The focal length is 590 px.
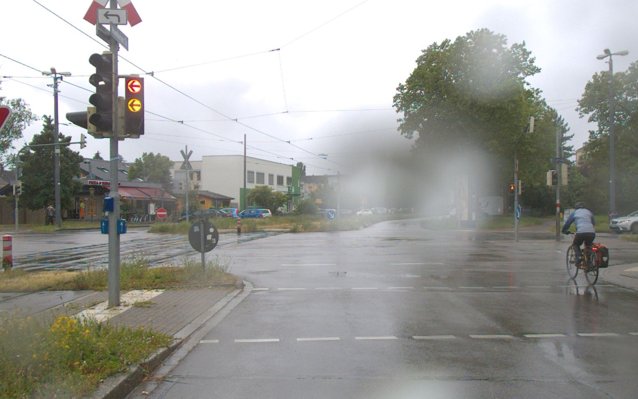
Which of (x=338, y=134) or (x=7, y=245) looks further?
(x=338, y=134)

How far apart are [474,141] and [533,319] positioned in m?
47.0

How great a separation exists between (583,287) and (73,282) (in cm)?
986

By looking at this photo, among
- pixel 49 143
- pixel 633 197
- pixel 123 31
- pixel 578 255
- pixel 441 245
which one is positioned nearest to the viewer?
pixel 123 31

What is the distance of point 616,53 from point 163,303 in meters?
8.59

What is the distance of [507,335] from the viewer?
23.2 feet

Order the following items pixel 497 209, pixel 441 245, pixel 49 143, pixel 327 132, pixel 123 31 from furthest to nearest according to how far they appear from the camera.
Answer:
pixel 497 209 → pixel 49 143 → pixel 327 132 → pixel 441 245 → pixel 123 31

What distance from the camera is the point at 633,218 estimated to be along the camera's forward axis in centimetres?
3336

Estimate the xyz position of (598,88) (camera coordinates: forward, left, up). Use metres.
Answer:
(41.02, -19.44, 7.39)

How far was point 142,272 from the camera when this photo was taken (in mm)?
11512

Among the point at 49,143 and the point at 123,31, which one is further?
the point at 49,143

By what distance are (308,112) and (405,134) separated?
68.7 feet

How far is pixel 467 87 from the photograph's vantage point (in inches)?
2059

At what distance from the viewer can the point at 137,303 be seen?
8811 mm

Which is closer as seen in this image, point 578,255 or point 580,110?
point 578,255

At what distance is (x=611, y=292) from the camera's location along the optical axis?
11105 millimetres

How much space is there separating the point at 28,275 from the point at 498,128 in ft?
149

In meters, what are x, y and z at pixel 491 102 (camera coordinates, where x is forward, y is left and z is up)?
(48.69, -14.25, 7.63)

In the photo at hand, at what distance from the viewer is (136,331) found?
20.8 feet

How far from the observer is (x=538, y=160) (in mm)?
50730

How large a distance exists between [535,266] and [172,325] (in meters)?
11.0

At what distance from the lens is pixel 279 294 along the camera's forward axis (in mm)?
10103

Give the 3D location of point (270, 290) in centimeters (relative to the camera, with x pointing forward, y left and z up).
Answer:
(1065, 86, -155)
